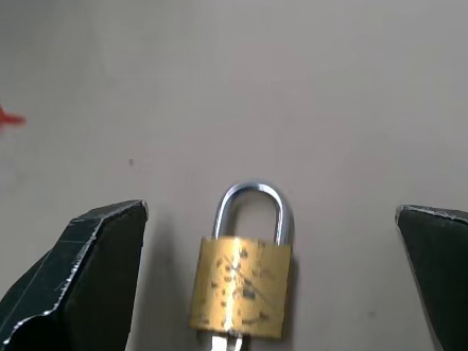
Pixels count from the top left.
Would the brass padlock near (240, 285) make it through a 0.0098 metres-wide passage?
No.
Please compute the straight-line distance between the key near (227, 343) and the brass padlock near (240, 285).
0.015 metres.
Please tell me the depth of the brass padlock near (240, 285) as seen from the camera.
0.097 metres.
